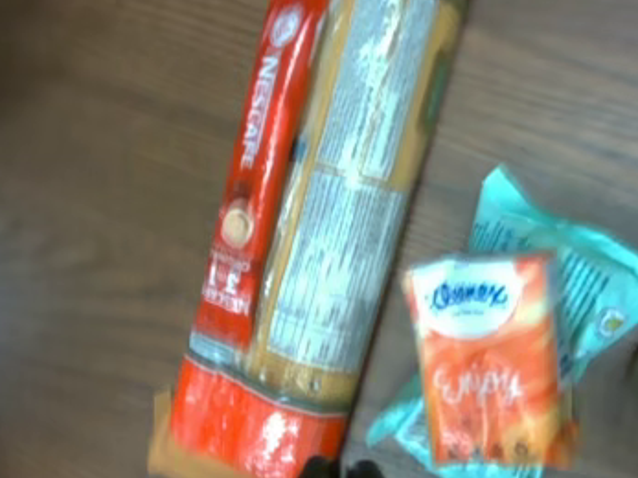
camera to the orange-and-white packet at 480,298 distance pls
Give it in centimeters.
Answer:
~20.2 cm.
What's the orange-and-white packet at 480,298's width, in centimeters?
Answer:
~4.6 cm.
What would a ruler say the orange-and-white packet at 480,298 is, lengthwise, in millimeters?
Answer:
~71 mm.
